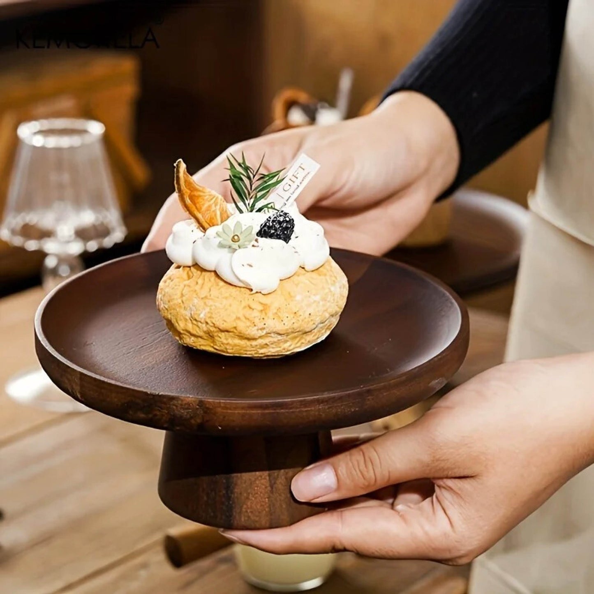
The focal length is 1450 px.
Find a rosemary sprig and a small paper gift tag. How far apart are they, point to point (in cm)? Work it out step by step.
Rosemary sprig: pixel (250, 185), depth: about 70.3 cm
Small paper gift tag: pixel (294, 181), depth: about 69.7 cm
Offset in the image plane: about 2.1 cm
Depth offset = 70.3 - 69.7 = 0.6 cm
Straight-line distance = sqrt(offset in the image plane^2 + depth offset^2) = sqrt(2.1^2 + 0.6^2) = 2.2 cm
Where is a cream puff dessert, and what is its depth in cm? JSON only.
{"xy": [248, 269], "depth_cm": 66.2}
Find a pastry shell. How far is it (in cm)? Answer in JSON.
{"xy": [249, 311], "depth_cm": 66.5}
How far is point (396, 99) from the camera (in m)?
0.877
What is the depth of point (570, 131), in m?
0.821
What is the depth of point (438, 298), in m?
0.703
